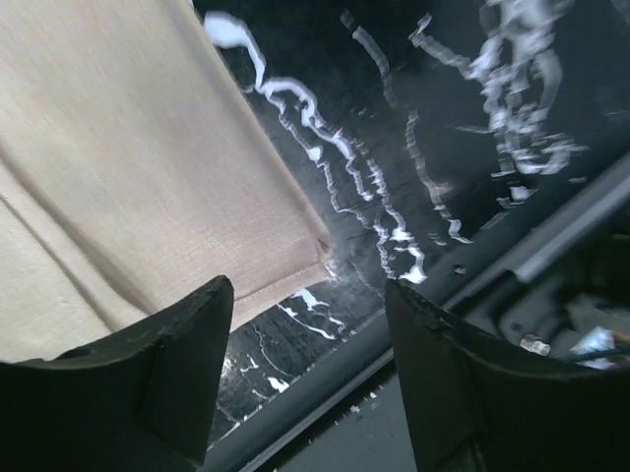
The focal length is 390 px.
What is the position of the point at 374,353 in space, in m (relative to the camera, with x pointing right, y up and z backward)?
(0.037, -0.074, -0.248)

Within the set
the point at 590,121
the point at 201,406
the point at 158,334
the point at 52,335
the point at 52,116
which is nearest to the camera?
the point at 158,334

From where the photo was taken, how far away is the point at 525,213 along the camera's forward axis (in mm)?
263

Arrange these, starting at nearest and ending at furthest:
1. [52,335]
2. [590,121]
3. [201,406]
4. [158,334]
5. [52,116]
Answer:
[158,334] → [201,406] → [52,116] → [52,335] → [590,121]

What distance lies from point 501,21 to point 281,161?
14.5cm

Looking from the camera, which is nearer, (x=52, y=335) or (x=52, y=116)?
(x=52, y=116)

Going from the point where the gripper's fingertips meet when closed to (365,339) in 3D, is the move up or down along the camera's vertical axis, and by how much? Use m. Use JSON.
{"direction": "down", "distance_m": 0.043}

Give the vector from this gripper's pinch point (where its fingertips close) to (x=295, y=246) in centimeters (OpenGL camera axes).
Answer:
(-0.9, 1.6, -5.9)

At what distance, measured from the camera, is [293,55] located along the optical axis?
0.606ft

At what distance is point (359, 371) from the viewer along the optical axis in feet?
0.809

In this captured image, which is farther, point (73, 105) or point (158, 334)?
point (73, 105)

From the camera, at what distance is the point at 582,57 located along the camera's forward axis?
0.751ft

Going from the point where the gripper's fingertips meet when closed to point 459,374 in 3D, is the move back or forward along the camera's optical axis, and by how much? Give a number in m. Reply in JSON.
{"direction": "back", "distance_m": 0.073}

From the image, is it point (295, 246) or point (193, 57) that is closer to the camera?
point (193, 57)

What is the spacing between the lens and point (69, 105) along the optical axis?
0.165 metres

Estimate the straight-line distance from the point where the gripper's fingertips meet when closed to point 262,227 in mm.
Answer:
63

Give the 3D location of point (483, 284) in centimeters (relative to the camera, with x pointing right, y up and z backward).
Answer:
(11.5, -3.1, -26.4)

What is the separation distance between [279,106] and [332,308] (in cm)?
11.5

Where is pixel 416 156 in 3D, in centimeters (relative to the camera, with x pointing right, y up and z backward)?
(5.7, 4.7, -21.6)

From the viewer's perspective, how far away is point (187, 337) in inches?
3.80

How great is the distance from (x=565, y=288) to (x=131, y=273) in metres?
0.269

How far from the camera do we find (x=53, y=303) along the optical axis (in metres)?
0.183

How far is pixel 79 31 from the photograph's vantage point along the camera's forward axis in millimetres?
159

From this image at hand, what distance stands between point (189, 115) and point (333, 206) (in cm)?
8.5

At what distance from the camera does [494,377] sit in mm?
62

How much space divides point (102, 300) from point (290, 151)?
0.120m

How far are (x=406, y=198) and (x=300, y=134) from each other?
7.1 cm
